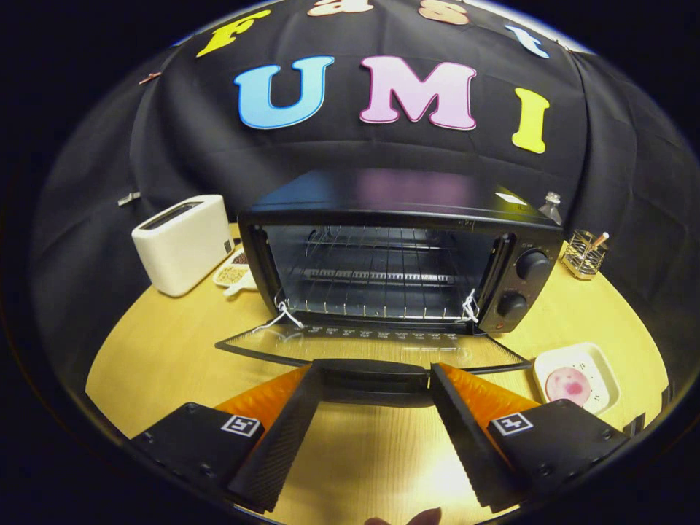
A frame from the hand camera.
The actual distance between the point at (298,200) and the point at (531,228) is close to 23.7 cm.
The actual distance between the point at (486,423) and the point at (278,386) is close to 10.5 cm.
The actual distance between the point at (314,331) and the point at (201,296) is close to 27.6 cm.
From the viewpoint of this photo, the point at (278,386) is 10.9 cm away.
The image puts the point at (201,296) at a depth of 41.7 cm.
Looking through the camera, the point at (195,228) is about 40.5 cm away.
